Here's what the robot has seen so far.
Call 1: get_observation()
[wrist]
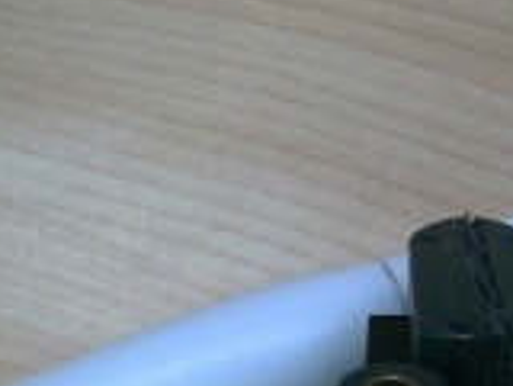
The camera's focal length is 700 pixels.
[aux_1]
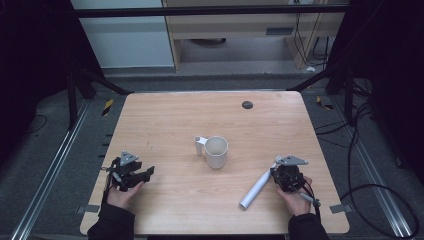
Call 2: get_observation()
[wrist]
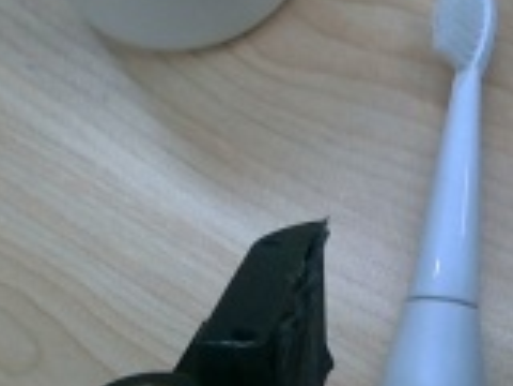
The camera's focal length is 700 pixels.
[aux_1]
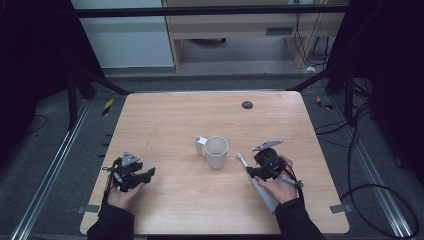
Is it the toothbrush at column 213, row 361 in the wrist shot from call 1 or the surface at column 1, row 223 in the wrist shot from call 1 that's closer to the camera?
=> the toothbrush at column 213, row 361 in the wrist shot from call 1
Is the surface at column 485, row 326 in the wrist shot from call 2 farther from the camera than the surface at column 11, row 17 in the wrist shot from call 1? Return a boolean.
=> false
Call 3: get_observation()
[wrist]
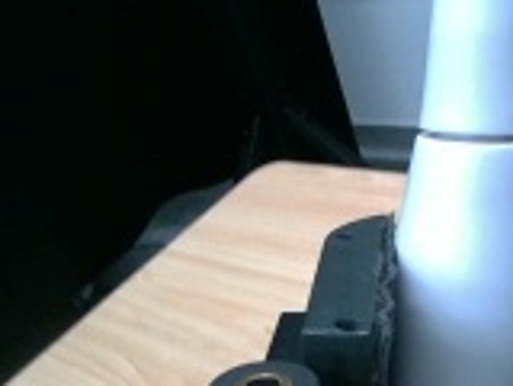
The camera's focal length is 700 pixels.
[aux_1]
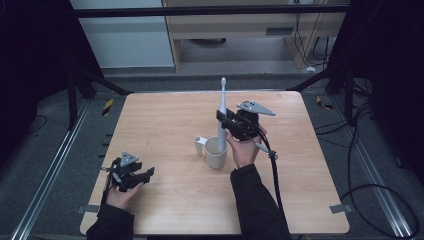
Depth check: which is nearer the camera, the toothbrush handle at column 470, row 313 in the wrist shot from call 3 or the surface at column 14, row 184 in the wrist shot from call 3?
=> the toothbrush handle at column 470, row 313 in the wrist shot from call 3
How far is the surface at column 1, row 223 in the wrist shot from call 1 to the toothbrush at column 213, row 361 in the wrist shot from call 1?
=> about 0.071 metres
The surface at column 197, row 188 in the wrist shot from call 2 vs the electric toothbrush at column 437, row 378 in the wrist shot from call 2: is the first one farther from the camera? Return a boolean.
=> true
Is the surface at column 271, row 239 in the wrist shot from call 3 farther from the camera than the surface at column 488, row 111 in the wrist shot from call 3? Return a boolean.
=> true
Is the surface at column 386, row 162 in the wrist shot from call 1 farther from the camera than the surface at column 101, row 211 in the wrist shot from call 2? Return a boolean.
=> false
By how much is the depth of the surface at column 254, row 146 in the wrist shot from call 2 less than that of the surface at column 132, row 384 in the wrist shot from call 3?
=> 0.277 metres
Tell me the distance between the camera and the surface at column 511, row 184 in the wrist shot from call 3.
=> about 0.083 metres
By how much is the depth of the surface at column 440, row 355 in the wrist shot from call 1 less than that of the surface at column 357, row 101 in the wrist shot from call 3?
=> 1.642 metres
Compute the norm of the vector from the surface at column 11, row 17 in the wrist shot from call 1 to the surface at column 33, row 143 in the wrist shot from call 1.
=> about 0.037 metres
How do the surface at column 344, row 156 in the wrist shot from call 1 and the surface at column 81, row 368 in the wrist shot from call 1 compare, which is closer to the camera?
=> the surface at column 81, row 368 in the wrist shot from call 1
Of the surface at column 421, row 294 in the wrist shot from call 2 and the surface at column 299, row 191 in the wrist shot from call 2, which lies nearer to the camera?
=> the surface at column 421, row 294 in the wrist shot from call 2
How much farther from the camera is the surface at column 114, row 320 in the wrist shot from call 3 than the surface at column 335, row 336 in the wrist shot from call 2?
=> 0.369 metres
